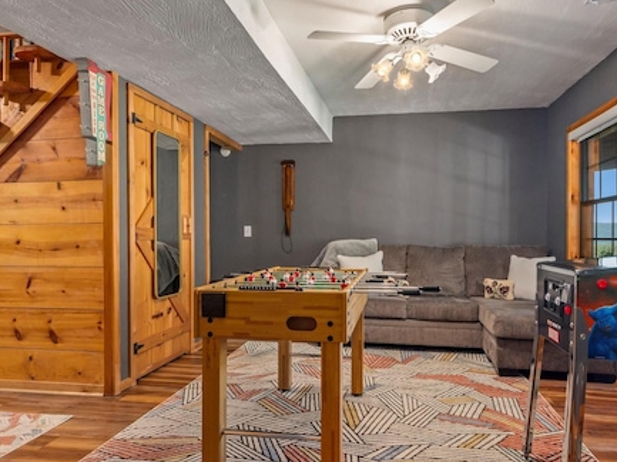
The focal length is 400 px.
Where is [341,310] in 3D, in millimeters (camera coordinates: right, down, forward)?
(139, 310, 1560)

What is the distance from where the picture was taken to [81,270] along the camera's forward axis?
3023mm

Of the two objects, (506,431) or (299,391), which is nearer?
(506,431)

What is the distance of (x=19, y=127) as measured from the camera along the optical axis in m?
3.07

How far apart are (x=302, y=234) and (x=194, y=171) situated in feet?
4.87

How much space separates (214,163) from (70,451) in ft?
12.2

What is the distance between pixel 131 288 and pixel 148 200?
0.73 m

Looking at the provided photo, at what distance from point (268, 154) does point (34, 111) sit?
245 centimetres

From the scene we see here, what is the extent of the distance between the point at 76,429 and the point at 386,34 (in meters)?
2.91

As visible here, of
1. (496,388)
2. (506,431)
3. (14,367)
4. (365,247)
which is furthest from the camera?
(365,247)

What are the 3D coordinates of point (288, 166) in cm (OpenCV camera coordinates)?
(-21, -79, 490)

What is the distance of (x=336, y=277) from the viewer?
2255mm

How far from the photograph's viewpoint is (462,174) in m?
4.41

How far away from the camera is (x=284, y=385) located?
9.01 feet

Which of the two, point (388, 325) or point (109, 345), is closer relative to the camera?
point (109, 345)

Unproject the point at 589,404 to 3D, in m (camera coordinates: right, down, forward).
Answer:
(1.81, 1.11, 2.35)

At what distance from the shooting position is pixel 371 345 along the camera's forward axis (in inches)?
148

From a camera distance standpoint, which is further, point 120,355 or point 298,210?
point 298,210

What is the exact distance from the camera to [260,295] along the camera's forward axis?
165 cm

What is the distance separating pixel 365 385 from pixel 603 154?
285 cm

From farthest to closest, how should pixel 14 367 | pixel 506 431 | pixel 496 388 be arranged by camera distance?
pixel 14 367, pixel 496 388, pixel 506 431

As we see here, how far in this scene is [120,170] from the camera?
9.93ft

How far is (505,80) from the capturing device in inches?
135
